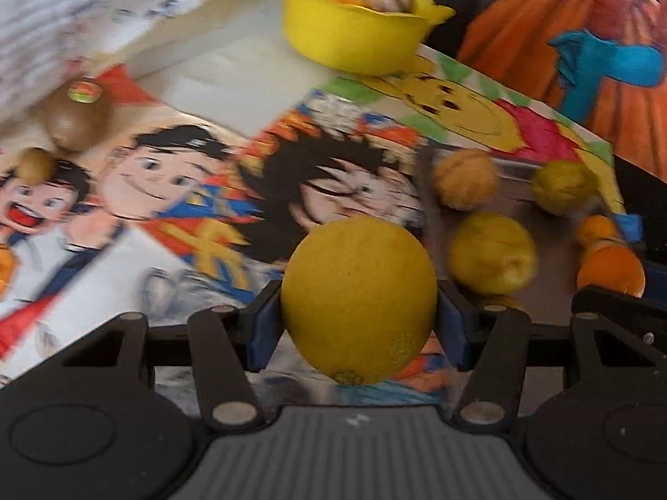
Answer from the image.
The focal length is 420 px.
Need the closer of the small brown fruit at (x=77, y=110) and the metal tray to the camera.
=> small brown fruit
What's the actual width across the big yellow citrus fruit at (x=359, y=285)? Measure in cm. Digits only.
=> 4.9
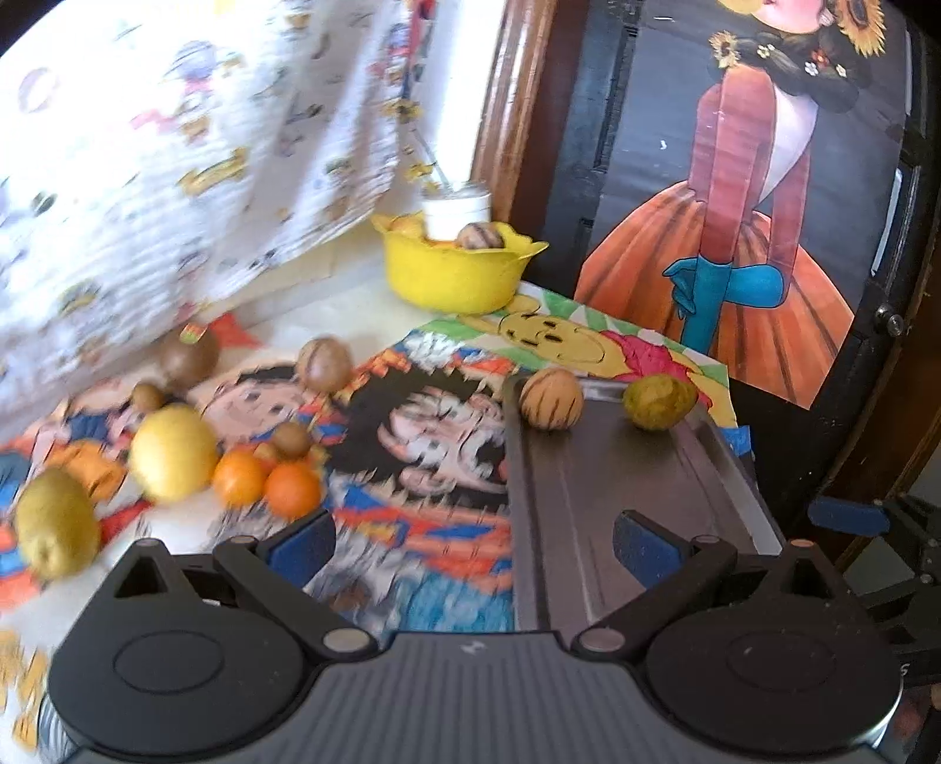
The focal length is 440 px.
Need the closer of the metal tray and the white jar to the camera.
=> metal tray
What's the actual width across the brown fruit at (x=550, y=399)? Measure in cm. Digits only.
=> 5.1
